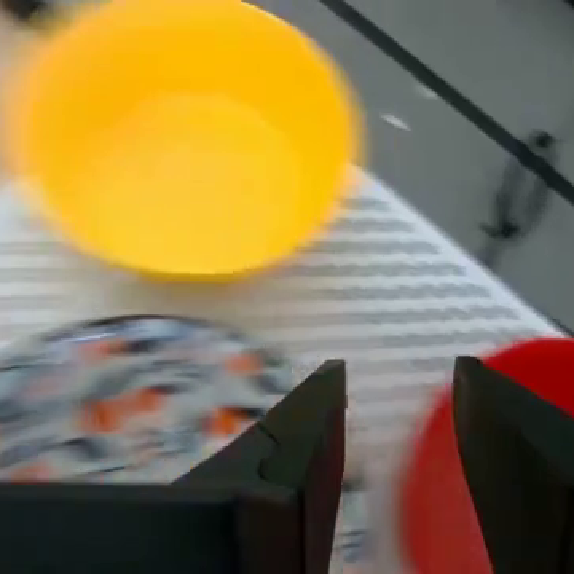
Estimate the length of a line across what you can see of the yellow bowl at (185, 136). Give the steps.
True span ≈ 11.9 cm
Opposite edges: (5, 140), (359, 140)
Apparent span = 359 - 5 = 354 px
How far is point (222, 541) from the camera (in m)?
0.035
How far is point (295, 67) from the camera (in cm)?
20.8
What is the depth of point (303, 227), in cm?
20.2
